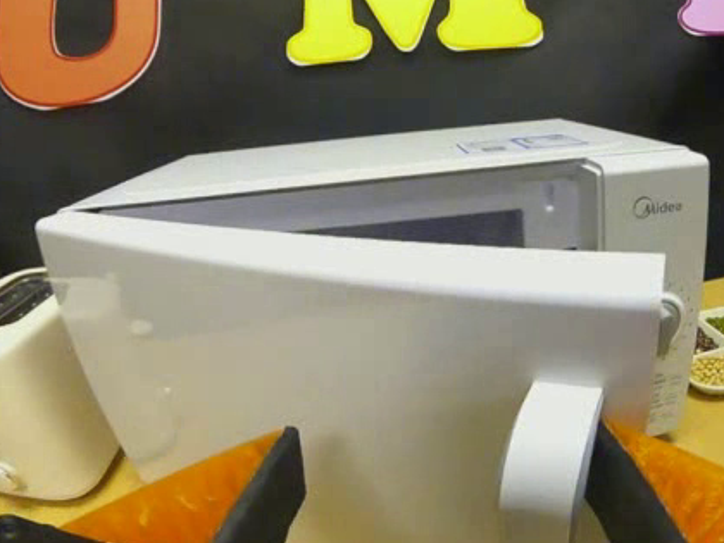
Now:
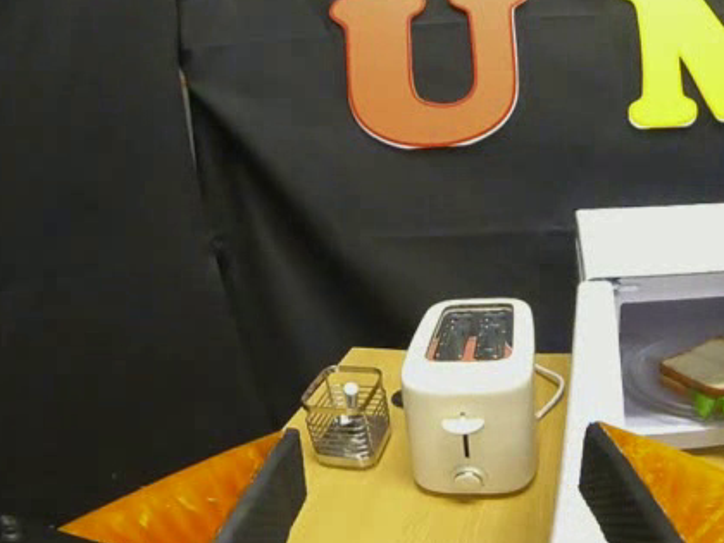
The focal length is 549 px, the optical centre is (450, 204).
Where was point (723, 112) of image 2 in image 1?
[406, 40]
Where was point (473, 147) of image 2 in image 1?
[114, 101]
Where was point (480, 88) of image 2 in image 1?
[119, 36]
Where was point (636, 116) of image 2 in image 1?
[296, 51]
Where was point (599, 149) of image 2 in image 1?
[260, 93]
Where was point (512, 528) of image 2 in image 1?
hidden
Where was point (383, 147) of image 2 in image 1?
[24, 110]
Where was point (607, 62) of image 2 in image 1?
out of view
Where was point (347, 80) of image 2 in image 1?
out of view
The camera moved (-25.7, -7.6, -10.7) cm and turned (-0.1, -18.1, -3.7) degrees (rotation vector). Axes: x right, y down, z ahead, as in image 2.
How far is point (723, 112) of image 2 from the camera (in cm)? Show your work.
In image 1: (406, 40)
Lens distortion: too large to triangulate
Depth by eye ≈ 78.8 cm
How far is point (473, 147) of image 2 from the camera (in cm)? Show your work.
In image 1: (114, 101)
Lens distortion: too large to triangulate
Depth by eye ≈ 82.3 cm
